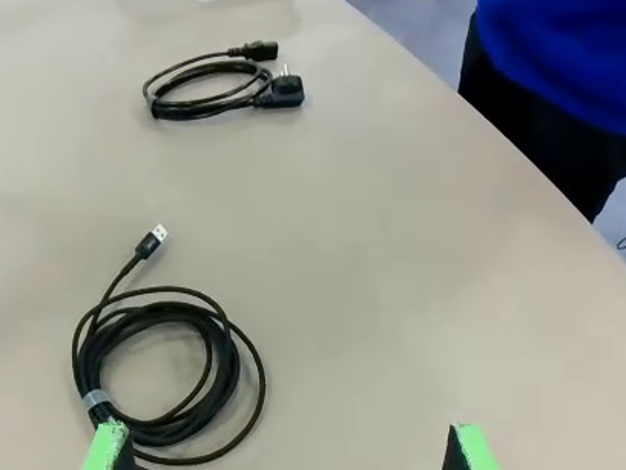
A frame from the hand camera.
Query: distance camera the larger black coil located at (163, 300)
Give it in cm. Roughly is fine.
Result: About 45 cm
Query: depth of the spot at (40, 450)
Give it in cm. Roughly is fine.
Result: About 35 cm
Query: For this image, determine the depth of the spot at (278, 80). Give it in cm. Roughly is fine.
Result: About 61 cm
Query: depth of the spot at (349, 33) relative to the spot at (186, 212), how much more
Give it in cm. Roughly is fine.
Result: About 24 cm
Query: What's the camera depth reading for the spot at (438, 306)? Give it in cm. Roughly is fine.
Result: About 46 cm
